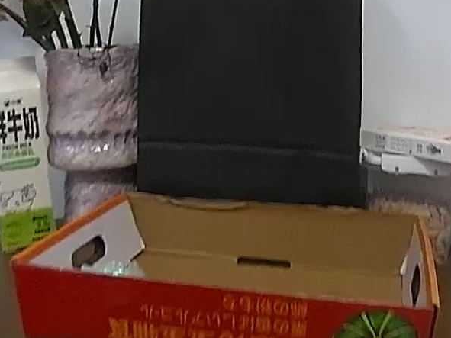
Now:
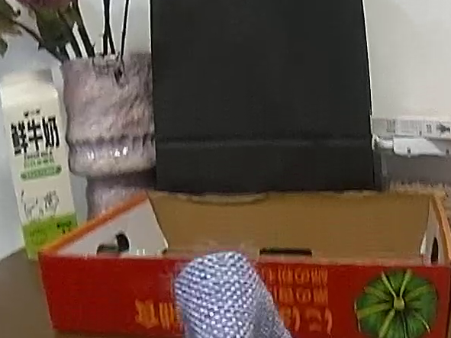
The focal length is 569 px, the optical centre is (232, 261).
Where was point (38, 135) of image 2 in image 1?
[18, 125]
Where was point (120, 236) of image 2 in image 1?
[97, 238]
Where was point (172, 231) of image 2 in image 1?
[150, 235]
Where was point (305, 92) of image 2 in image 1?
[295, 101]
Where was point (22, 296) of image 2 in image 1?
out of view
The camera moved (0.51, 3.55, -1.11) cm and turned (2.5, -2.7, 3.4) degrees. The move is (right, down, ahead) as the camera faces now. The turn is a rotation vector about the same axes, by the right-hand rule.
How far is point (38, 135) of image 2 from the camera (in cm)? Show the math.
In image 1: (18, 125)
Lens distortion: too large to triangulate
Estimated depth ≈ 64.2 cm
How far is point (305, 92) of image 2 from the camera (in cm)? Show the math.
In image 1: (295, 101)
Lens distortion: too large to triangulate
Estimated depth ≈ 58.6 cm
